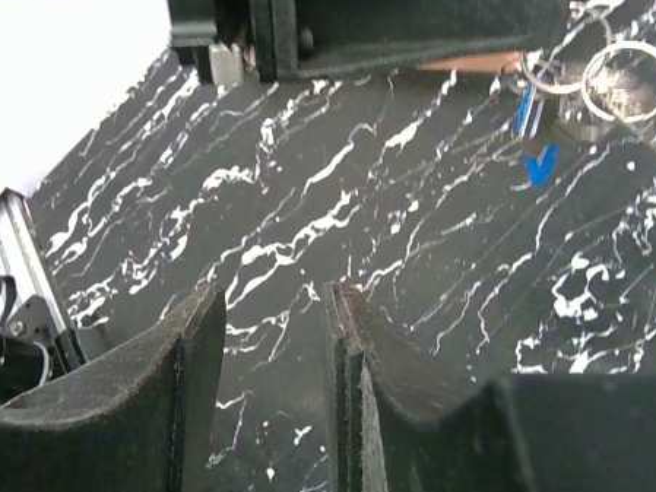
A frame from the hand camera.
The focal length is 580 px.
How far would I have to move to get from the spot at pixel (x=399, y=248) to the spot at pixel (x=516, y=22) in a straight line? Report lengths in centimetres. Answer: around 28.5 centimetres
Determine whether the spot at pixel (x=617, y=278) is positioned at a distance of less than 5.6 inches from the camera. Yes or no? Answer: no
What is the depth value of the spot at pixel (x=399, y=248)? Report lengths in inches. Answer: around 17.0 inches
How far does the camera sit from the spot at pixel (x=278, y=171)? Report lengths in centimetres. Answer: around 52.3 centimetres
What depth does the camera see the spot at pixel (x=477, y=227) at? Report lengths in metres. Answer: around 0.409 metres
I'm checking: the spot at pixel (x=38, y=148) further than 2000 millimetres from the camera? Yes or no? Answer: no
